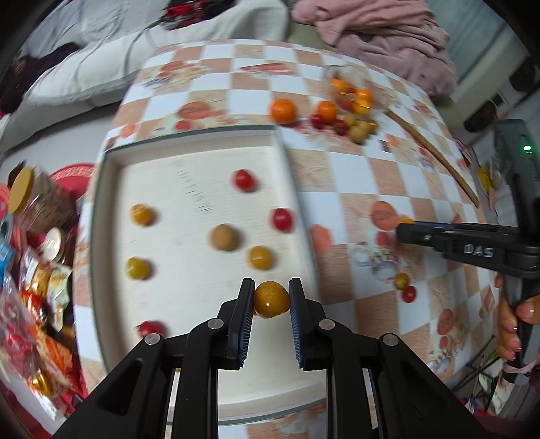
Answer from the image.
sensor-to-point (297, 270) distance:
8.0 inches.
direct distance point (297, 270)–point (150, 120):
11.2 inches.
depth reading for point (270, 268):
7.8 inches.
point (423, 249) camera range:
9.6 inches.
